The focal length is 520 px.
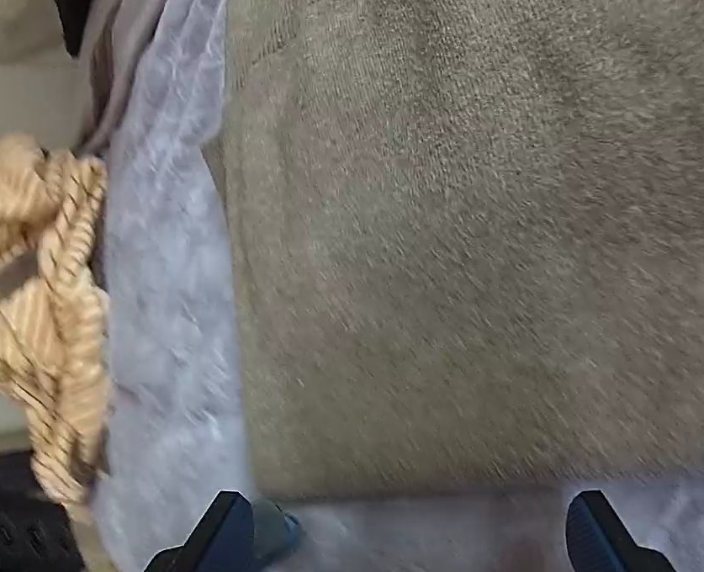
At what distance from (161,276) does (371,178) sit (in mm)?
305

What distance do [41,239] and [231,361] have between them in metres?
0.467

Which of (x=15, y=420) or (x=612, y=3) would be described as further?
(x=15, y=420)

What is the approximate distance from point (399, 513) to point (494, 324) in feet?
0.287

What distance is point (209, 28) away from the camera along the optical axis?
13.94 inches

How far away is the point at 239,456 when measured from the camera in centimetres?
30.5

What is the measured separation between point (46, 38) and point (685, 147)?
2287 mm

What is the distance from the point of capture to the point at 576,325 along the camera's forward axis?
0.385 feet

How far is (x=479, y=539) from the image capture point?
0.484 ft

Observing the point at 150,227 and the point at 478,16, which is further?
the point at 150,227

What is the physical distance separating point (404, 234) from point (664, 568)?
121mm

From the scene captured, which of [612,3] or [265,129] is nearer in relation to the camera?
[612,3]

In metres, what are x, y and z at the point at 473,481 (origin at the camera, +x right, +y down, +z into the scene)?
(0.035, 0.056, 0.138)

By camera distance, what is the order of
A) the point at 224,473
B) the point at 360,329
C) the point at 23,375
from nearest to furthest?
the point at 360,329, the point at 224,473, the point at 23,375

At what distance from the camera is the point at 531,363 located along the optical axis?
12.6 cm

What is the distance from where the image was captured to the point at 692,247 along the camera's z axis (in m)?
0.096

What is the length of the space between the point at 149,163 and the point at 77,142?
424mm

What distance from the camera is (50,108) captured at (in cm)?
174.3

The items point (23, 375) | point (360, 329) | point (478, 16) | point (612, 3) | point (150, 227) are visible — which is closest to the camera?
point (612, 3)

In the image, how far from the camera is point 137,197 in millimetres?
496

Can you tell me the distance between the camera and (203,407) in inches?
13.91

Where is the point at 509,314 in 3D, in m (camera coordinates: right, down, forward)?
(0.041, 0.007, 0.133)

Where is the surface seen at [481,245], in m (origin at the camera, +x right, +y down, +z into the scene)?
(0.036, -0.012, 0.142)
